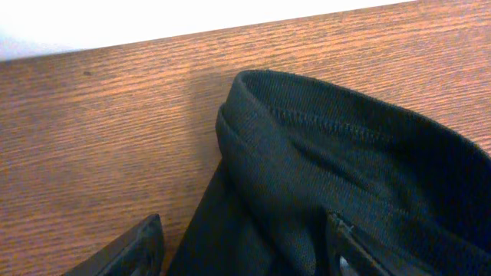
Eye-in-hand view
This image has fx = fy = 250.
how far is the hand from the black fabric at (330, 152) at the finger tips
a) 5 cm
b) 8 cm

a

